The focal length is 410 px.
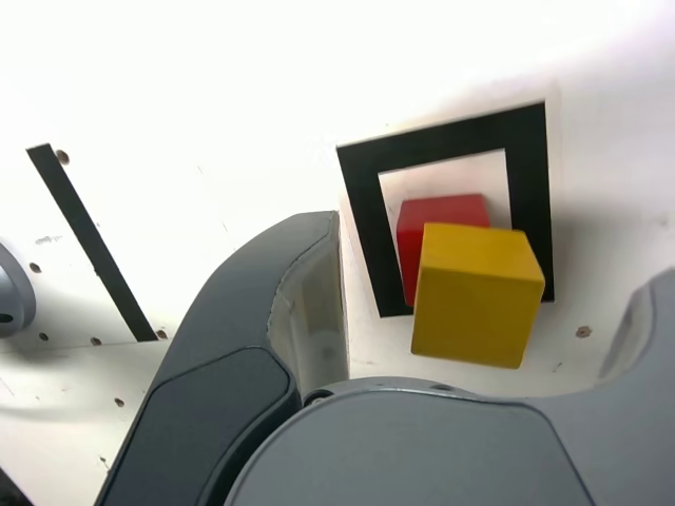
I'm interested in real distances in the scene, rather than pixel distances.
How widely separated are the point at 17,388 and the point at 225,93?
35.7cm

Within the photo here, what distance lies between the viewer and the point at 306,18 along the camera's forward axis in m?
0.185

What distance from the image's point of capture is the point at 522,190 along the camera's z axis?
0.654ft

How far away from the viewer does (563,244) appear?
207 millimetres

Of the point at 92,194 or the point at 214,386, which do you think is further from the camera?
the point at 92,194

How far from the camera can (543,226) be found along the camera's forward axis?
20.5cm

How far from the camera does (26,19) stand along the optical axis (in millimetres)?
214

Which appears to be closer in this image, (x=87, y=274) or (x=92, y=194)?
(x=92, y=194)

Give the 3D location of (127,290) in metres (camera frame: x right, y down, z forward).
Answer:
(-0.146, 0.026, 0.288)

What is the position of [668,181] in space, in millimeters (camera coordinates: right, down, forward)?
(150, -32, 184)

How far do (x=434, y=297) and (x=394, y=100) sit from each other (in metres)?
0.099

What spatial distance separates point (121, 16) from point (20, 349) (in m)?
0.296

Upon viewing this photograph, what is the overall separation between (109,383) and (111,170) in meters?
0.195

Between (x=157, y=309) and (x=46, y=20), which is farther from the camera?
(x=157, y=309)

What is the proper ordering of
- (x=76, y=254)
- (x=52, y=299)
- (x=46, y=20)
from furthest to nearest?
(x=52, y=299) → (x=76, y=254) → (x=46, y=20)

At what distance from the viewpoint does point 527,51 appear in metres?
0.172

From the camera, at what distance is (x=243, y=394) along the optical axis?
0.066 meters

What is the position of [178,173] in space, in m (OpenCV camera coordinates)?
(-0.089, -0.046, 0.236)

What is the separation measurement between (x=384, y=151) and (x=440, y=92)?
0.037 meters

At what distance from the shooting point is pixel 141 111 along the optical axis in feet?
0.732

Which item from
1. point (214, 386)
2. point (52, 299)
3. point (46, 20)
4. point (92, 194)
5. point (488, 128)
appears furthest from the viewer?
point (52, 299)

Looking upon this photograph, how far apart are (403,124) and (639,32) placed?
98 millimetres

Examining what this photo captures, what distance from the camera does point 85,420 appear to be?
378 millimetres
